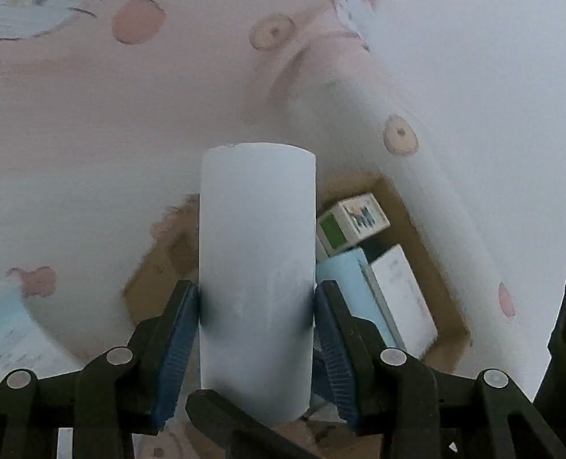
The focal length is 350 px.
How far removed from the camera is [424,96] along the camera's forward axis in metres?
0.482

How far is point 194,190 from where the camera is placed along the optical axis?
48.9 cm

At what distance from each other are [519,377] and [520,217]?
240 millimetres

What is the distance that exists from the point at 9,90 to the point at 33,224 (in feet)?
0.535

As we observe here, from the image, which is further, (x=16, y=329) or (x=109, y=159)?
(x=109, y=159)

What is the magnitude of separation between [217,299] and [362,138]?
1.311 ft

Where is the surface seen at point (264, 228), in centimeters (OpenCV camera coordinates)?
(-0.6, 0.0, 11.4)

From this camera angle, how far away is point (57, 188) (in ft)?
1.180

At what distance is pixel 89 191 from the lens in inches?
15.24

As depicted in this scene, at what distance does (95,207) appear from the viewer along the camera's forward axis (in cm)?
38.5

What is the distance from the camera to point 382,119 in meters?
0.454

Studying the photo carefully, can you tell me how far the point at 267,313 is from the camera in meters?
0.113

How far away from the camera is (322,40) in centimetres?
47.9

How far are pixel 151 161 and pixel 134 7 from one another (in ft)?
0.707

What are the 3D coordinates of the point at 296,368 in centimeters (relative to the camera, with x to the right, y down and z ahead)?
(0.5, 4.9, 11.7)

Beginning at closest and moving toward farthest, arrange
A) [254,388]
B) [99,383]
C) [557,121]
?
[99,383], [254,388], [557,121]

